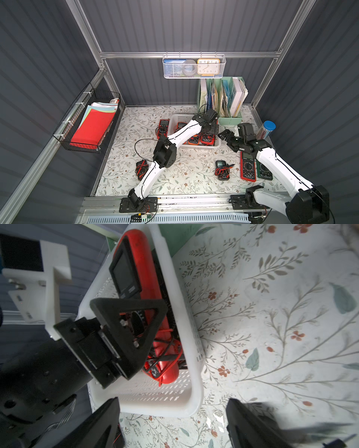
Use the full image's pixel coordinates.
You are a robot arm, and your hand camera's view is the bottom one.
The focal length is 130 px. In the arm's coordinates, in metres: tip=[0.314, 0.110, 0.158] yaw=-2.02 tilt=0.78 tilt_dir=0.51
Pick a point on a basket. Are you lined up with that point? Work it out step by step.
Basket: pixel (194, 379)
Going straight down, the gripper lands at: (232, 362)
Gap right in the picture ≈ -0.010 m
Gap up in the picture ≈ 0.002 m
Picture right, in the arm's axes = (cos(yaw), sin(yaw)) = (cos(-2.02), sin(-2.02)) = (-0.434, -0.901)
Picture up, in the arm's axes = (-sin(yaw), cos(yaw)) = (0.901, -0.434)
Move = gap right × picture right + gap up × picture up = -0.010 × (-0.434, -0.901) + 0.002 × (0.901, -0.434) = (0.006, 0.008) m
New position = tip + move = (0.314, 0.110) + (0.006, 0.008) = (0.320, 0.118) m
Distance to move = √(0.006² + 0.008²) = 0.010 m
Lined up (within 0.02 m)? 0.010 < 0.02, so yes
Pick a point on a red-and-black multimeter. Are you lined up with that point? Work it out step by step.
Red-and-black multimeter: pixel (147, 272)
Going straight down, the gripper lands at: (232, 362)
Gap right in the picture ≈ -0.070 m
Gap up in the picture ≈ 0.120 m
Picture right, in the arm's axes = (cos(yaw), sin(yaw)) = (cos(-2.02), sin(-2.02)) = (-0.434, -0.901)
Picture up, in the arm's axes = (-sin(yaw), cos(yaw)) = (0.901, -0.434)
Move = gap right × picture right + gap up × picture up = -0.070 × (-0.434, -0.901) + 0.120 × (0.901, -0.434) = (0.139, 0.011) m
New position = tip + move = (0.314, 0.110) + (0.139, 0.011) = (0.453, 0.121) m
Distance to move = √(0.139² + 0.011²) = 0.139 m
Lined up (within 0.02 m)? 0.139 ≥ 0.02, so no
